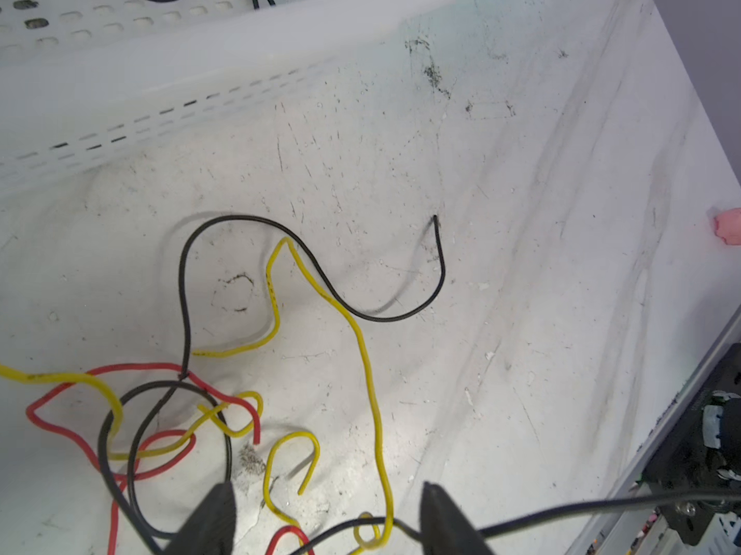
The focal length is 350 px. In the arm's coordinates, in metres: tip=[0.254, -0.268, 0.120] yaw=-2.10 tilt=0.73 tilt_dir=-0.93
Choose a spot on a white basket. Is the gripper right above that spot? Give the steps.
White basket: at (89, 76)
Spot straight below the gripper: (265, 444)
Offset right in the picture: about -0.064 m
Offset up in the picture: about 0.101 m
Picture right, in the arm's axes = (cos(yaw), sin(yaw)) = (cos(-2.10), sin(-2.10)) = (-0.505, -0.863)
Picture up, in the arm's axes = (-sin(yaw), cos(yaw)) = (0.863, -0.505)
Move = offset right * picture right + offset up * picture up = -0.064 * (-0.505, -0.863) + 0.101 * (0.863, -0.505) = (0.119, 0.004) m
New position = tip + move = (0.254, -0.268) + (0.119, 0.004) = (0.373, -0.264) m
Distance to move = sqrt(0.119^2 + 0.004^2) = 0.119 m
Lined up (within 0.02 m)? 0.119 >= 0.02, so no
